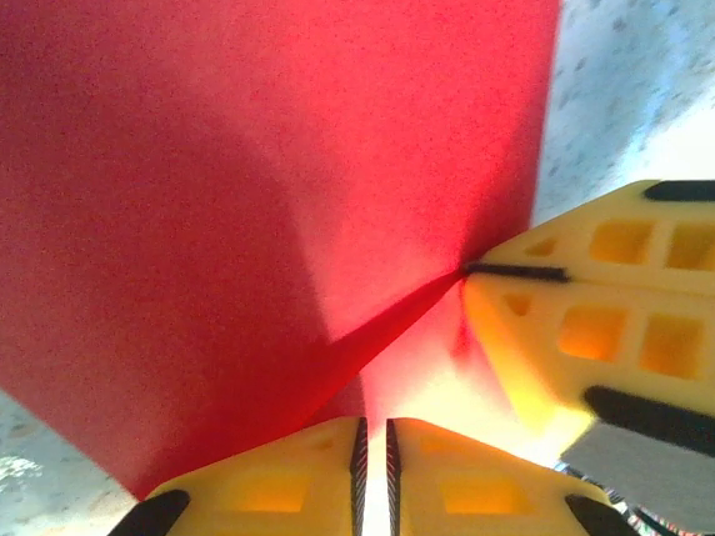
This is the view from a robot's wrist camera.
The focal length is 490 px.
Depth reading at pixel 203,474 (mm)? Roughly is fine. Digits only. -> 68
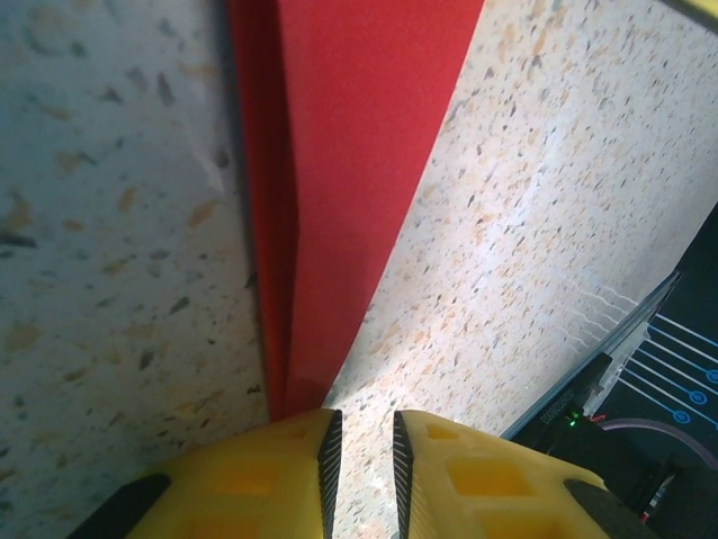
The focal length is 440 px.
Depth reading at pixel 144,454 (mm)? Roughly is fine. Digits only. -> 63
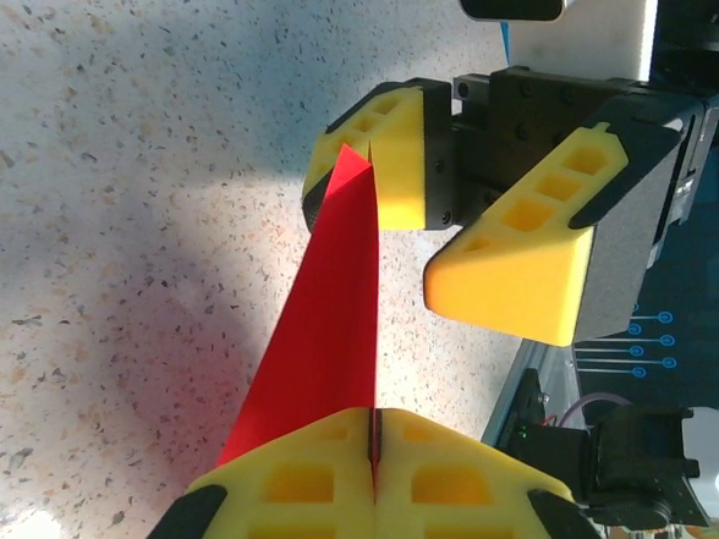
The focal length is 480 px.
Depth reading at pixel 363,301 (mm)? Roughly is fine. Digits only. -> 113
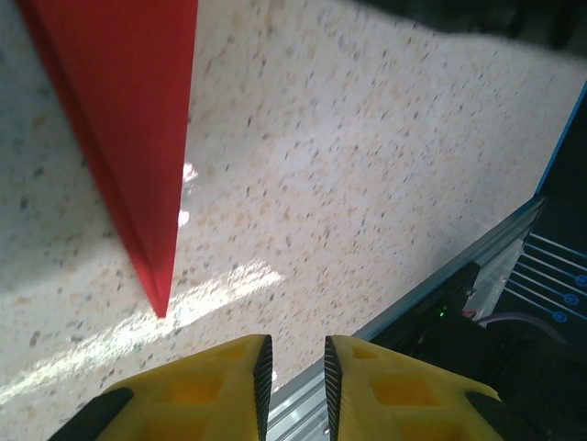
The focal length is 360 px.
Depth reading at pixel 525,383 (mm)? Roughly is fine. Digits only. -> 257
